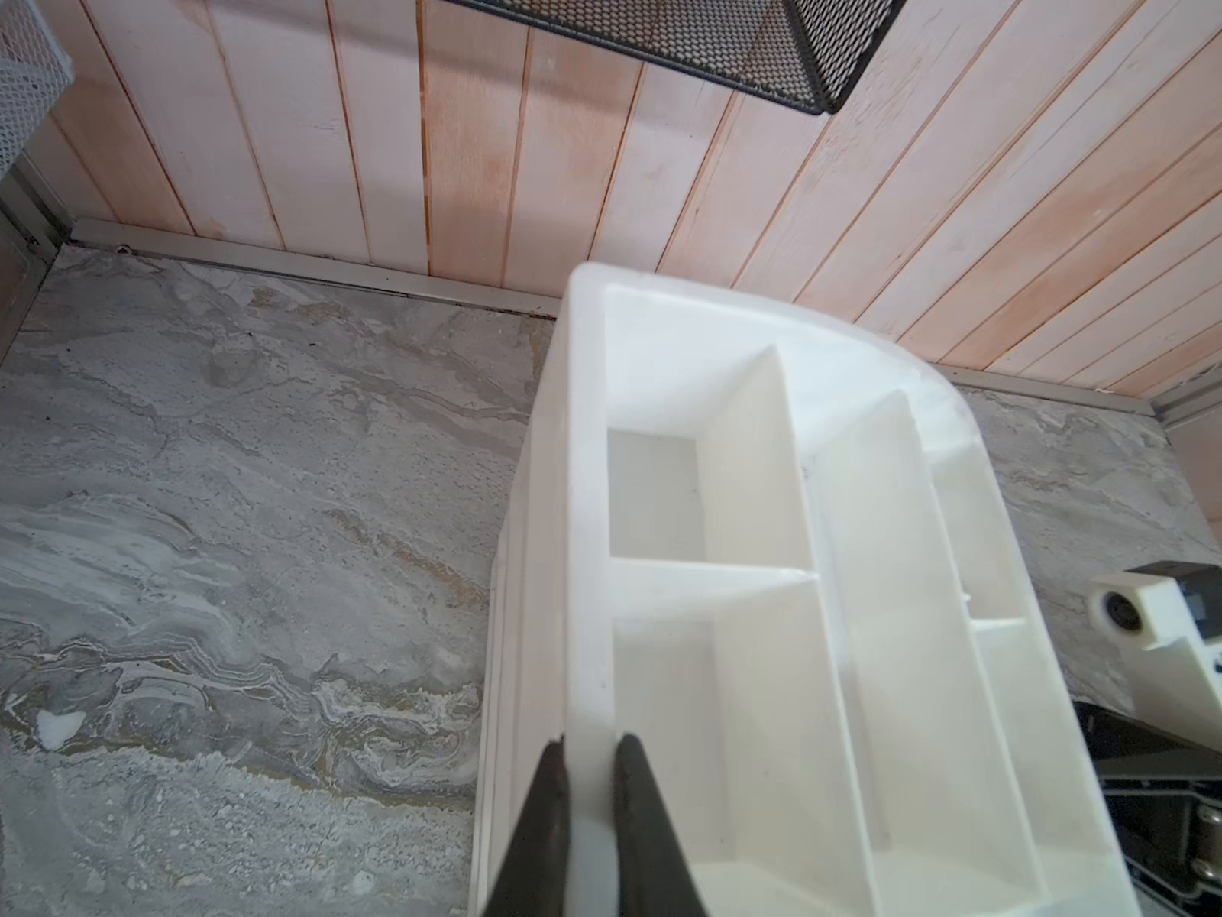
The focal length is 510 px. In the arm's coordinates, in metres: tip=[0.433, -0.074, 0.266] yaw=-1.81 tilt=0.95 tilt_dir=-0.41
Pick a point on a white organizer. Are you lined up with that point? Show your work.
White organizer: at (785, 594)
Spot straight below the gripper: (592, 760)
Gap right in the picture: about 0.070 m
Gap up in the picture: about 0.041 m
Picture right, in the arm's axes = (cos(yaw), sin(yaw)) = (cos(-1.81), sin(-1.81)) = (-0.237, -0.972)
Picture up, in the arm's axes = (-sin(yaw), cos(yaw)) = (0.972, -0.237)
Move = gap right * picture right + gap up * picture up = 0.070 * (-0.237, -0.972) + 0.041 * (0.972, -0.237) = (0.023, -0.078) m
Goal = tip + move = (0.433, -0.074) + (0.023, -0.078) = (0.456, -0.152) m
Length of the move = sqrt(0.023^2 + (-0.078)^2) = 0.081 m
Lined up (within 0.02 m)? 0.081 >= 0.02, so no
